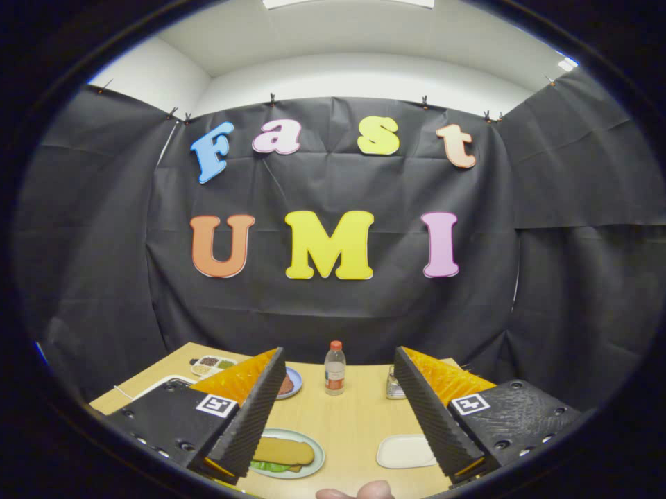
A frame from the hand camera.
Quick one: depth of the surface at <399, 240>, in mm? 898 millimeters
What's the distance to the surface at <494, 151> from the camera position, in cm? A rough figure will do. 83 centimeters
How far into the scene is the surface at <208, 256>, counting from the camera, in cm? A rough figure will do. 92 centimeters
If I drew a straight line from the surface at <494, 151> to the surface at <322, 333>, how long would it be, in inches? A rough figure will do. 53 inches
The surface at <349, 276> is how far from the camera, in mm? 907 millimeters
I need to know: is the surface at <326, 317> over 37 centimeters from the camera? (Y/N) Y
